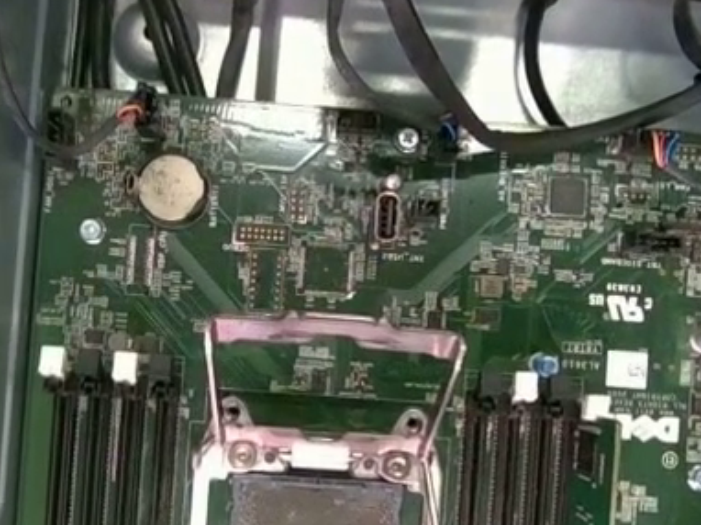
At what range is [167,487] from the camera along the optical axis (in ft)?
0.702

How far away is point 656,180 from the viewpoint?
23.8 centimetres

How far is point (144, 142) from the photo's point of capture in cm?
22.8

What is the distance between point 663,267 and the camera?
0.770ft

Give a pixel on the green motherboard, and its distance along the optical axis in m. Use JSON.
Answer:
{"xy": [611, 254], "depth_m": 0.234}

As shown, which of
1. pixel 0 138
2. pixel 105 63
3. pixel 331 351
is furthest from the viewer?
pixel 105 63

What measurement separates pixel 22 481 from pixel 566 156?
7.74 inches

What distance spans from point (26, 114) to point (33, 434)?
0.311ft

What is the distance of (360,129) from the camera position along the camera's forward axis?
0.232m

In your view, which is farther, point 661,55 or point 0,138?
point 661,55

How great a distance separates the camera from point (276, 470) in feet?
0.702

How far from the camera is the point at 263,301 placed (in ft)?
0.740

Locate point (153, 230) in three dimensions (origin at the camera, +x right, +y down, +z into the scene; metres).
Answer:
(-0.061, -0.010, 0.225)

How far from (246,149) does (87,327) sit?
74 mm

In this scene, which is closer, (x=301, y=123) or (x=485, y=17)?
(x=301, y=123)

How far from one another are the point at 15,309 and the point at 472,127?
0.470ft

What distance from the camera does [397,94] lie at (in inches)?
9.82

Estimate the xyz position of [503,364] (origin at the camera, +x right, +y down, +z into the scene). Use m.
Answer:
(0.048, 0.032, 0.228)
